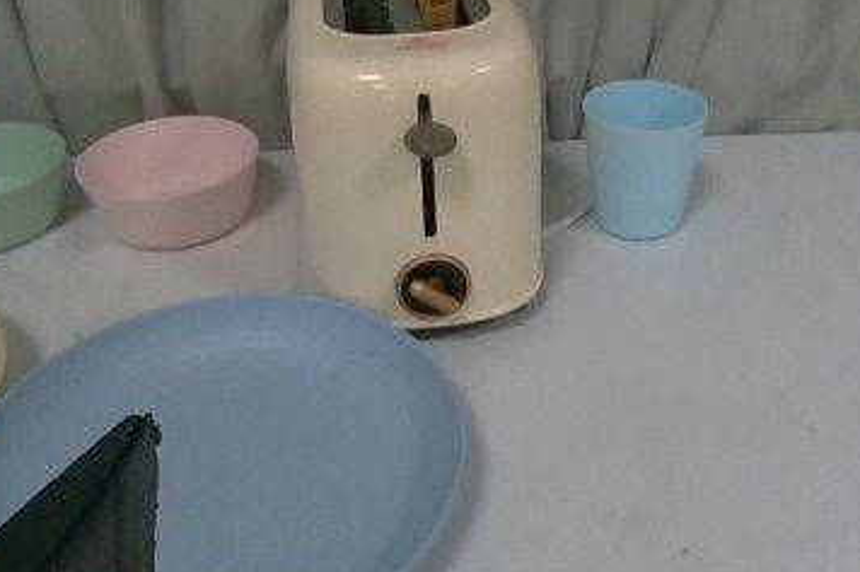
how much sideways and how much vertical for the gripper to target the plate near <312, 447>
Answer:
6.7 centimeters to the left, then 26.0 centimeters down
does the gripper need to shift right to line up with the toaster
Answer:
no
What's the approach-axis offset to the toaster from the fingertips?
Answer:
33.8 centimeters
how far do the fingers have to go forward to get to the plate near <312, 447>
Answer:
26.2 centimeters
